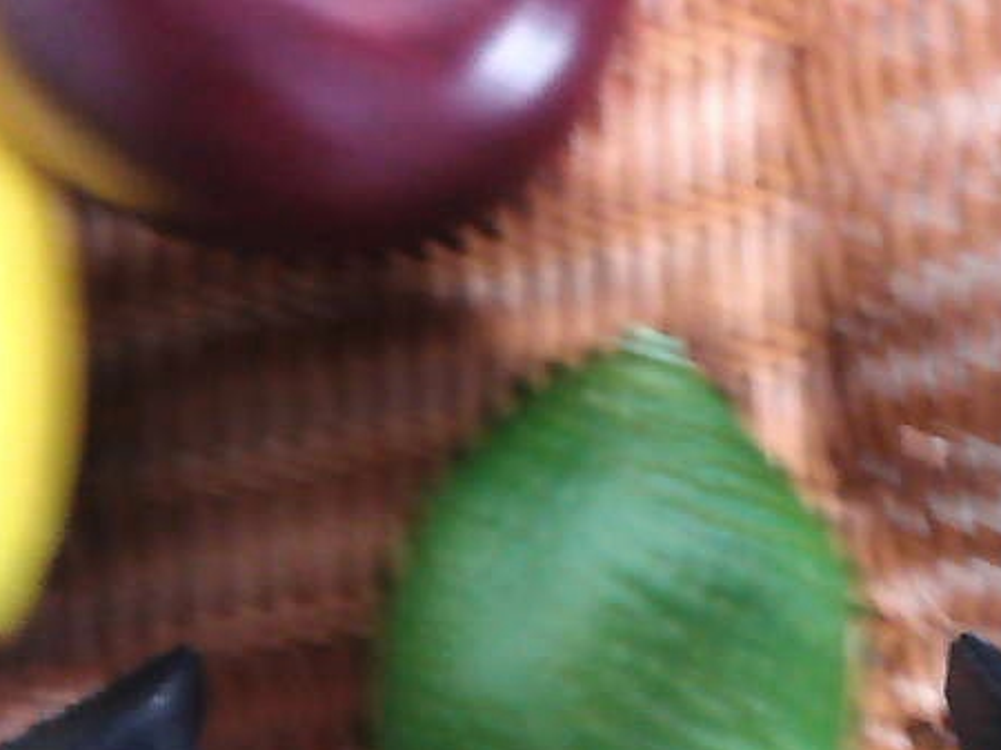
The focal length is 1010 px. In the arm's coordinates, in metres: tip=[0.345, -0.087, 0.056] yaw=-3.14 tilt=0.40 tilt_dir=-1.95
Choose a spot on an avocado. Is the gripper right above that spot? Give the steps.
Avocado: pixel (619, 657)
Spot straight below the gripper: (587, 668)
Gap right in the picture ≈ 0.000 m
Gap up in the picture ≈ 0.007 m
Picture right, in the arm's axes = (cos(yaw), sin(yaw)) = (cos(-3.14), sin(-3.14)) = (-1.000, -0.002)
Picture up, in the arm's axes = (-sin(yaw), cos(yaw)) = (0.002, -1.000)
Move = gap right · picture right + gap up · picture up = 0.000 · (-1.000, -0.002) + 0.007 · (0.002, -1.000) = (0.000, -0.007) m
Goal = tip + move = (0.345, -0.087) + (0.000, -0.007) = (0.345, -0.094) m
Distance to move = √(0.000² + (-0.007)²) = 0.007 m
Lined up (within 0.02 m)? 0.007 < 0.02, so yes
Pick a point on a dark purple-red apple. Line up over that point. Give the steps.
Dark purple-red apple: pixel (296, 47)
Spot straight below the gripper: (587, 668)
Gap right in the picture ≈ -0.029 m
Gap up in the picture ≈ 0.059 m
Picture right, in the arm's axes = (cos(yaw), sin(yaw)) = (cos(-3.14), sin(-3.14)) = (-1.000, -0.002)
Picture up, in the arm's axes = (-sin(yaw), cos(yaw)) = (0.002, -1.000)
Move = gap right · picture right + gap up · picture up = -0.029 · (-1.000, -0.002) + 0.059 · (0.002, -1.000) = (0.029, -0.059) m
Goal = tip + move = (0.345, -0.087) + (0.029, -0.059) = (0.374, -0.146) m
Distance to move = √(0.029² + (-0.059)²) = 0.066 m
Lined up already (within 0.02 m)? 0.066 ≥ 0.02, so no
